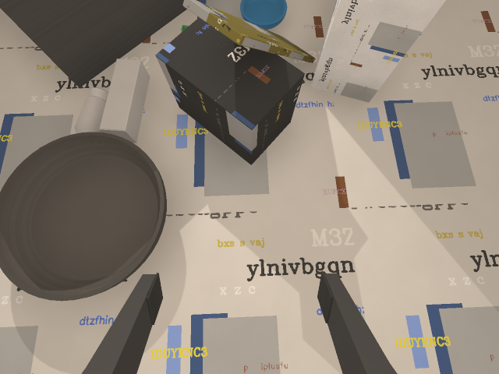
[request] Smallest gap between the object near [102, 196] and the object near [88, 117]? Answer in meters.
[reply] 0.007 m
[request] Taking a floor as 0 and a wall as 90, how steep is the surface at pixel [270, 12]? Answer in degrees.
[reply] 0 degrees
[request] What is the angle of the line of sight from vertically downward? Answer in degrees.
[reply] 16 degrees
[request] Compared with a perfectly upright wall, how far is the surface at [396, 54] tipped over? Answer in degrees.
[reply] 0 degrees
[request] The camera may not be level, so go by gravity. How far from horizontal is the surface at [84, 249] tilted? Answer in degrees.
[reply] 0 degrees
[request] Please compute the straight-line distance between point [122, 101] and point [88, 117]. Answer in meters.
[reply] 0.036 m
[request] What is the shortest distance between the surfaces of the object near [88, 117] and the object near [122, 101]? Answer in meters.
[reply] 0.008 m
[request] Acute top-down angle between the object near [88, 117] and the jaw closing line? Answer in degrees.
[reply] 81 degrees
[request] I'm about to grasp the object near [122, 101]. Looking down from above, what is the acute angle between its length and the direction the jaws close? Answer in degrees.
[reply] 86 degrees
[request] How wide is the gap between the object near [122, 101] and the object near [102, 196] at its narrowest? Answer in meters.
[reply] 0.005 m
